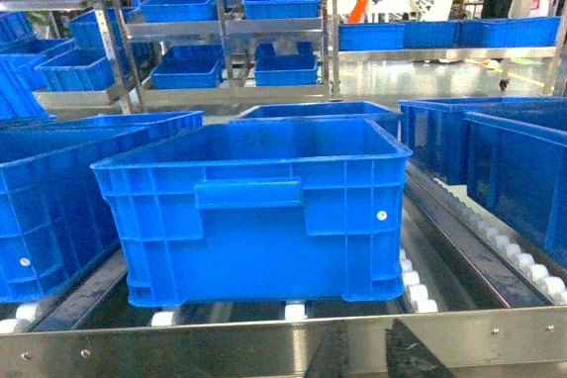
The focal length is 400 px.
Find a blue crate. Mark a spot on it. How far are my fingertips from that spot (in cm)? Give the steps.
Where the fingertips would meet: pixel (359, 335), depth ≈ 10.1 cm
Blue crate: pixel (238, 210), depth ≈ 40.0 cm
Ahead = object depth − fingertip depth = 40.0 − 10.1 = 29.9 cm
Right of the fingertips ≈ -9.5 cm
Down from the fingertips ≈ -5.9 cm
Distance = √(ahead² + right² + down²) = √(29.9² + (-9.5)² + (-5.9)²) = 31.9 cm
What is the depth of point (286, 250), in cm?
42.0
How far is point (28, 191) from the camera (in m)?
0.45
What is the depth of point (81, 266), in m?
0.53
